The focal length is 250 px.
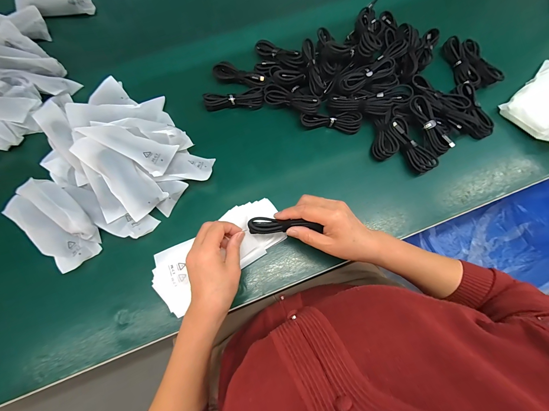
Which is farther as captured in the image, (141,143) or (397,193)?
(397,193)

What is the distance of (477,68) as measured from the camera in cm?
49.3

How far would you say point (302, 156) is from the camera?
0.458m

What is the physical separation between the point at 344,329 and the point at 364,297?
0.039 meters

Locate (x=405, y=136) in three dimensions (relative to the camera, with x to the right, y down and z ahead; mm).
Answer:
(232, -122, 440)

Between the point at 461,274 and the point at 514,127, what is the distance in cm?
34.8

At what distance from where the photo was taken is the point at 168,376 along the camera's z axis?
292 millimetres

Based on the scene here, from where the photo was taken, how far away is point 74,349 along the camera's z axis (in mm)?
358

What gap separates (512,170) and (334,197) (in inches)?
12.88

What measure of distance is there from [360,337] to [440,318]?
7.1cm

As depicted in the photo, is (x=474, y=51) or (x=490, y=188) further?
(x=474, y=51)

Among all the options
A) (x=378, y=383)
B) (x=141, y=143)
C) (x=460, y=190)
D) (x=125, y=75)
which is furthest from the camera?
(x=125, y=75)

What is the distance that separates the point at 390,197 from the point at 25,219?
1.927 feet

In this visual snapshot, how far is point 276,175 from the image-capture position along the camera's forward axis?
0.446 metres

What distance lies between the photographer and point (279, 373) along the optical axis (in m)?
0.213

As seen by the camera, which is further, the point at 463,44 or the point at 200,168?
the point at 463,44

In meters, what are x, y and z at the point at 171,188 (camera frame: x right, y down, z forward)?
(-0.168, -0.028, 0.407)

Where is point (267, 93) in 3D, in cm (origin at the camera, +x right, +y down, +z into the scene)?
(-1.4, -21.2, 47.0)

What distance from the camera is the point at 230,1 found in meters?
0.582

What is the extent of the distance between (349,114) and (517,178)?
31.8 centimetres

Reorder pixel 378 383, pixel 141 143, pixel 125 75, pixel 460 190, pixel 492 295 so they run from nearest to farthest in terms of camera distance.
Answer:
pixel 378 383, pixel 492 295, pixel 141 143, pixel 460 190, pixel 125 75

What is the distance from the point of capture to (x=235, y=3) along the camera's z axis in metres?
0.578

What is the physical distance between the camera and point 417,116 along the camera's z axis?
1.454ft
